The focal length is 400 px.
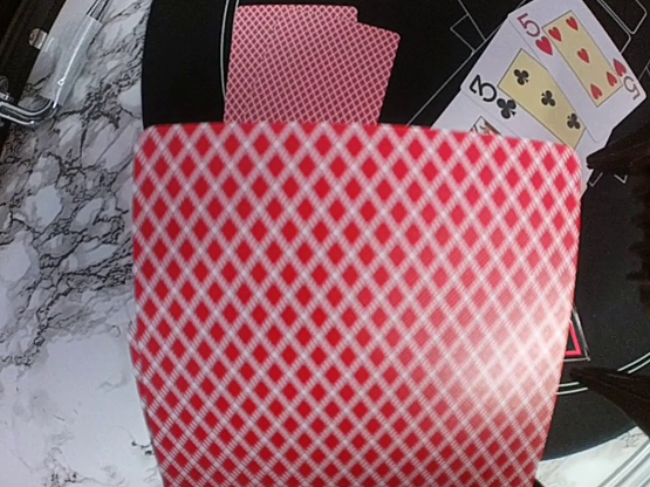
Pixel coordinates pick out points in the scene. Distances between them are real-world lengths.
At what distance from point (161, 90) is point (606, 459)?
0.36 meters

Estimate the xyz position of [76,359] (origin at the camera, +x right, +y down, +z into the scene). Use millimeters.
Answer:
(-145, 66, 192)

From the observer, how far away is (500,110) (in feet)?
0.60

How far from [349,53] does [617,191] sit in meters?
0.17

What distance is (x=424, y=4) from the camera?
7.09 inches

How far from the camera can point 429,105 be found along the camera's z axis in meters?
0.18

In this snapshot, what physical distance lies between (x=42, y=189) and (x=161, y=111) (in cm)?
8.7

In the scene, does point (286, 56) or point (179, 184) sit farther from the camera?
point (286, 56)

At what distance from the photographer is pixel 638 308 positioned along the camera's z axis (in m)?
0.19

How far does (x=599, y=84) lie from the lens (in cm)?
18.1

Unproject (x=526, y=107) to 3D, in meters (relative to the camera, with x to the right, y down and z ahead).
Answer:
(0.105, -0.073, 0.182)

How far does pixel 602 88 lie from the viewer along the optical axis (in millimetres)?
181

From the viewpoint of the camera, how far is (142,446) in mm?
194

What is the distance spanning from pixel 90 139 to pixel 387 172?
201mm

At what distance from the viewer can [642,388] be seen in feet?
0.36

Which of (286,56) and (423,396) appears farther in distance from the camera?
(286,56)

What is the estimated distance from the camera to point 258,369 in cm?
5.0

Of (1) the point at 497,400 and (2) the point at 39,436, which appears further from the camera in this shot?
(2) the point at 39,436

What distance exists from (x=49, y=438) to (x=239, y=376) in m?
0.25

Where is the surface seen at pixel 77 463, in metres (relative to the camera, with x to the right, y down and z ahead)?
(-0.163, 0.140, 0.195)

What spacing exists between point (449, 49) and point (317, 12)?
0.07 m
